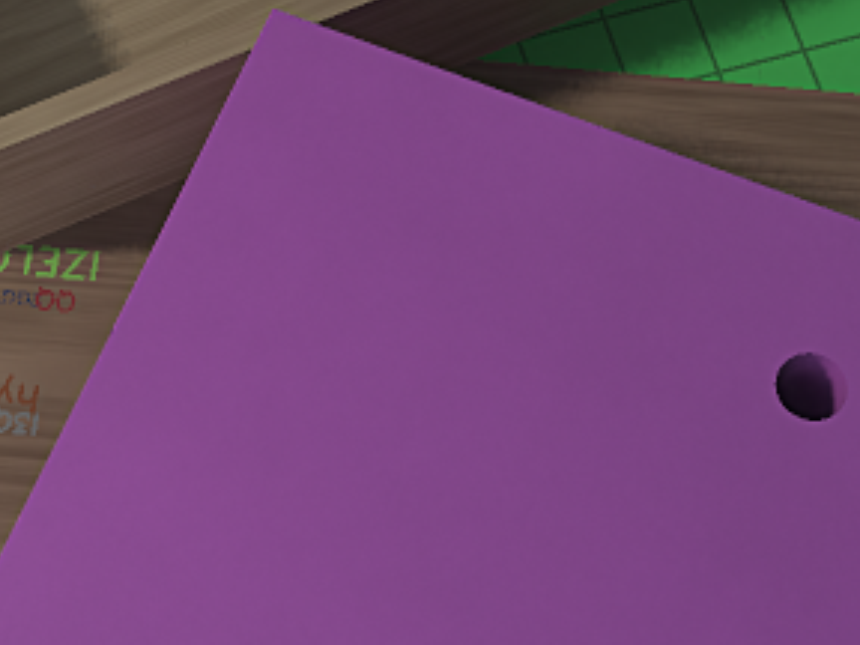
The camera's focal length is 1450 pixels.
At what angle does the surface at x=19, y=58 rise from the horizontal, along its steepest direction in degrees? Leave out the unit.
0

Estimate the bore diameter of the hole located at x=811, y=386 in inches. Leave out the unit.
0.6

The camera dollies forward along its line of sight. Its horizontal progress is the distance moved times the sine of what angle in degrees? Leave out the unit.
22

